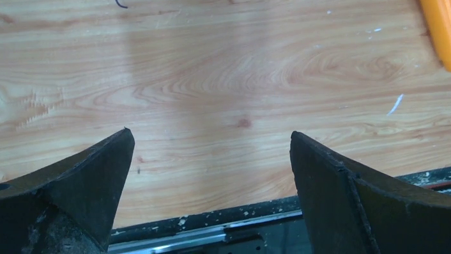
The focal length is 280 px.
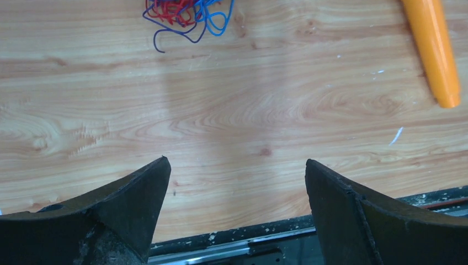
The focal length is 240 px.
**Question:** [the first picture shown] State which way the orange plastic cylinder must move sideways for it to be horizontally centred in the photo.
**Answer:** Left

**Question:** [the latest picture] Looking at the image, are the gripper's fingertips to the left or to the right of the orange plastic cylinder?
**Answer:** Left

